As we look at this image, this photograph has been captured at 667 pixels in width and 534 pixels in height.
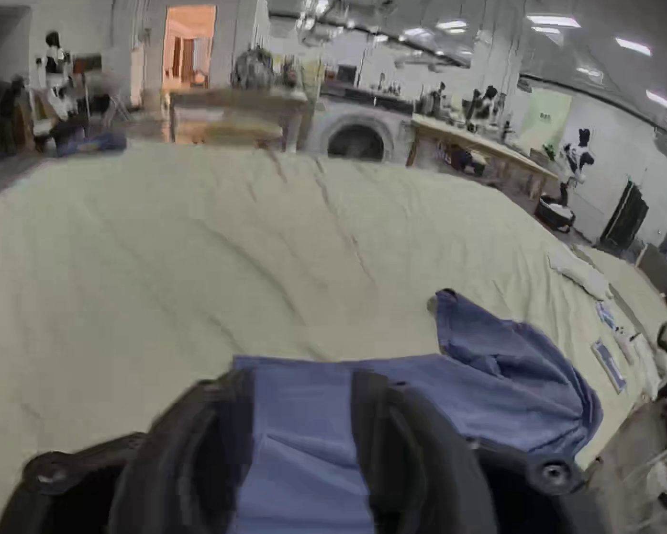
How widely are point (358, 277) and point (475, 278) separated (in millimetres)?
213

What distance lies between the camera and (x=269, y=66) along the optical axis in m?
1.295

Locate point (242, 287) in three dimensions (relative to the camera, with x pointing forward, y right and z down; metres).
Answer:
(0.284, -0.097, 0.023)

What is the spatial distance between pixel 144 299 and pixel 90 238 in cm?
15.3

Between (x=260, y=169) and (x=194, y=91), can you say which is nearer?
(x=260, y=169)

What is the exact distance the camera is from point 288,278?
0.313 meters

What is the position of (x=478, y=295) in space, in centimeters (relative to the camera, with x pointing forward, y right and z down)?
(38.2, 22.0, 4.5)

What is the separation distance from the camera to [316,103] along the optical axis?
1.316 meters

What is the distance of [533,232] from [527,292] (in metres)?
0.363

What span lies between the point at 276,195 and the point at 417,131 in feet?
4.771

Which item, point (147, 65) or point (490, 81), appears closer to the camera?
point (147, 65)

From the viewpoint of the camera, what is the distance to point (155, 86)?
13.837 feet

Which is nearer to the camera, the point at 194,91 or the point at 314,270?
the point at 314,270

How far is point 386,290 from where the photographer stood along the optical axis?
13.43 inches

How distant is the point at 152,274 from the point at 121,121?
16.331ft

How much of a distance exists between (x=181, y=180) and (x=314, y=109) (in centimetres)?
115.7

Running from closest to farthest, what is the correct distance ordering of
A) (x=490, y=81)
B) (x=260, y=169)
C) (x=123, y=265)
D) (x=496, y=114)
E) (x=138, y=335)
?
(x=138, y=335)
(x=123, y=265)
(x=260, y=169)
(x=496, y=114)
(x=490, y=81)

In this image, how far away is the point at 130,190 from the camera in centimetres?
37.6

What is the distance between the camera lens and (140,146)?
557mm

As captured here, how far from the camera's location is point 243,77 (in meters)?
1.331

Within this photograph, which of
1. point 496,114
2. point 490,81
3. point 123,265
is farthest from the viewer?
point 490,81

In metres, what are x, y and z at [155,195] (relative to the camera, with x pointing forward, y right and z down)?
(0.381, -0.297, -0.118)

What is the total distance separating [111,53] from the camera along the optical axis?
2.968 meters
